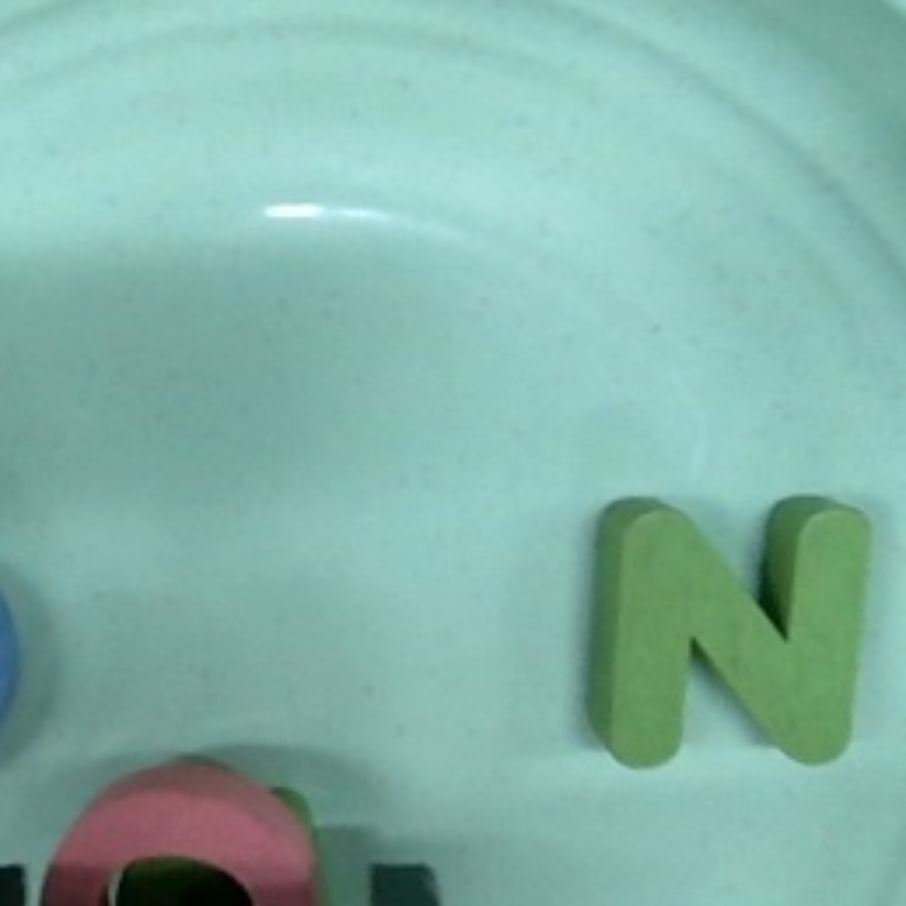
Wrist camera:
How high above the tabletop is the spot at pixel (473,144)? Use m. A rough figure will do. It's 0.00 m up.
